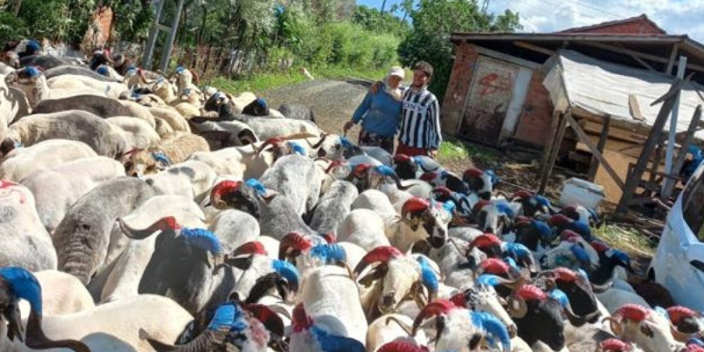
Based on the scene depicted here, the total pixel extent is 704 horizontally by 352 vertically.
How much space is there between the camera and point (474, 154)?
65.8 ft

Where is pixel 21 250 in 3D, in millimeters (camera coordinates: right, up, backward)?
(-2122, -476, -4756)

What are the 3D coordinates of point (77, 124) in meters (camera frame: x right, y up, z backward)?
(-2.93, 0.55, -7.91)

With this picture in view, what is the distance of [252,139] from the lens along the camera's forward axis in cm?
955

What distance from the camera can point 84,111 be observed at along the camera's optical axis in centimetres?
825

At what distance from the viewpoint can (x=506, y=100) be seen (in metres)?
22.7

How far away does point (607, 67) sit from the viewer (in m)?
16.9

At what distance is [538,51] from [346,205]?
15.6 meters

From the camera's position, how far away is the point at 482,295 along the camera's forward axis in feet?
17.2

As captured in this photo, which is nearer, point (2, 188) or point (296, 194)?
point (2, 188)

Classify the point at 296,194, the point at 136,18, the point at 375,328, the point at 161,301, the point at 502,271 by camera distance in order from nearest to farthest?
the point at 161,301 → the point at 375,328 → the point at 502,271 → the point at 296,194 → the point at 136,18

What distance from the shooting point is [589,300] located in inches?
227

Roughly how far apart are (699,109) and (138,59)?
12352 mm

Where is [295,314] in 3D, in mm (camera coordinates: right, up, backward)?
(-314, -772, -4115)

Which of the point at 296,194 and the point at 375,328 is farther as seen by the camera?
the point at 296,194

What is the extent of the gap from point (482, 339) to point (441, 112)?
65.3 ft

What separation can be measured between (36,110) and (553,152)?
9.47 meters

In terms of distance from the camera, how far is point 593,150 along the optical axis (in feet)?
44.4

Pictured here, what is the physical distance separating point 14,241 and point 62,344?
181 centimetres

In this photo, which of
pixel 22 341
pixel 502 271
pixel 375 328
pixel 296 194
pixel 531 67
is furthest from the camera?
pixel 531 67

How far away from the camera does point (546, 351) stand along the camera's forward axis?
16.4ft

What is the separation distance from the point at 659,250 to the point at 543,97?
615 inches

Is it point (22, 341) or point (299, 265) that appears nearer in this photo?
point (22, 341)
